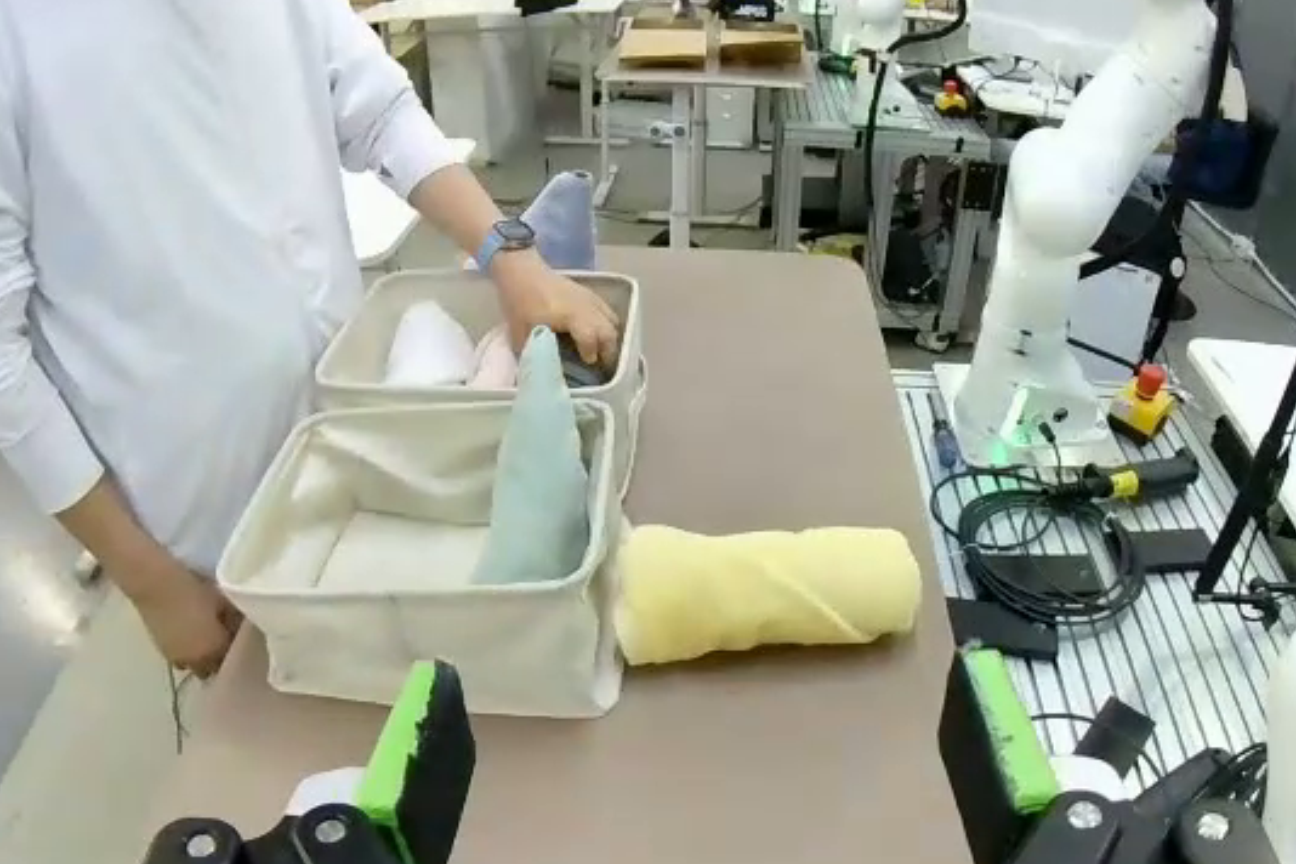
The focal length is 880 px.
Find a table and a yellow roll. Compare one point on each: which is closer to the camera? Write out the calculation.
Table: pixel (760, 821), depth ~ 55.5 cm
Yellow roll: pixel (765, 593), depth ~ 63.1 cm
Compare the depths: 55.5 < 63.1
Closer to the camera: table
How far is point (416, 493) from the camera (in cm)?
74.7
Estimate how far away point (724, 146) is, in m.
4.333
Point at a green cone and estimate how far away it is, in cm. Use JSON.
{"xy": [537, 467], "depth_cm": 63.5}
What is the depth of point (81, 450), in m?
0.618
